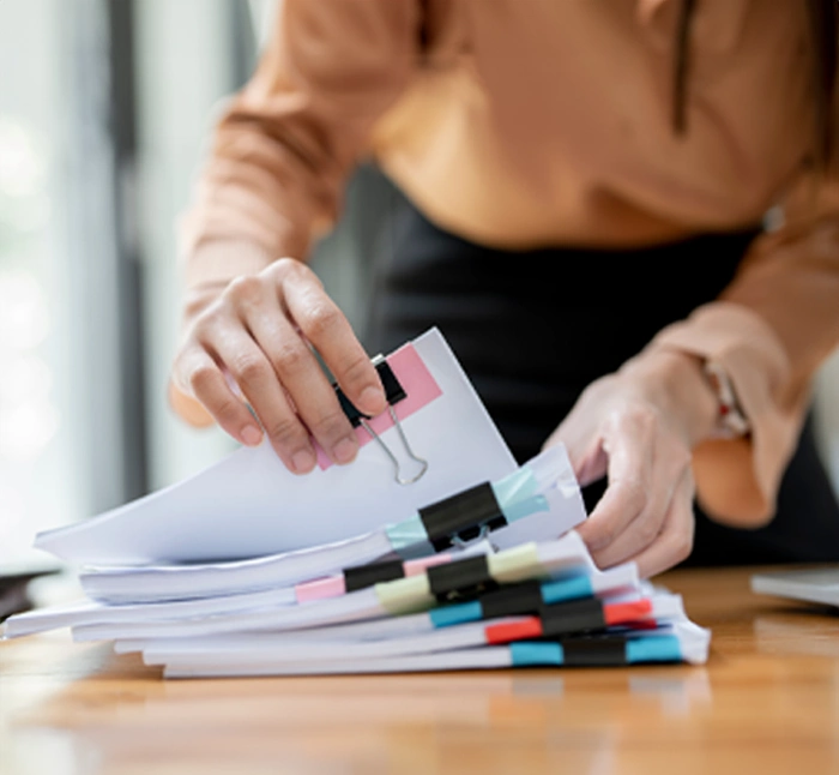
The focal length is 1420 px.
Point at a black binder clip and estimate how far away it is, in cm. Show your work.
Location: (392, 400)
Opposite edges: (373, 359), (411, 484)
Apparent span = √((411 − 373)² + (484 − 359)²) = 131 px
Real span ≈ 5.9 cm
Distance from the camera = focal length × real span ÷ apparent span = 1420 × 5.9 ÷ 131 = 64.0 cm
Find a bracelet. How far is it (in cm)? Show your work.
Location: (726, 403)
Opposite edges: (712, 361), (737, 437)
Apparent span = √((737 − 712)² + (437 − 361)²) = 80 px
Real span ≈ 5.0 cm
Distance from the camera = focal length × real span ÷ apparent span = 1420 × 5.0 ÷ 80 = 88.8 cm
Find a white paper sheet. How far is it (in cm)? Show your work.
Location: (295, 502)
Opposite edges: (36, 545), (496, 430)
Apparent span = √((496 − 36)² + (545 − 430)²) = 474 px
Real span ≈ 21.4 cm
Distance from the camera = focal length × real span ÷ apparent span = 1420 × 21.4 ÷ 474 = 64.1 cm
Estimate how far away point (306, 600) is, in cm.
58.4
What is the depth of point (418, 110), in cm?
112.0
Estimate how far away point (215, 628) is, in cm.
58.9
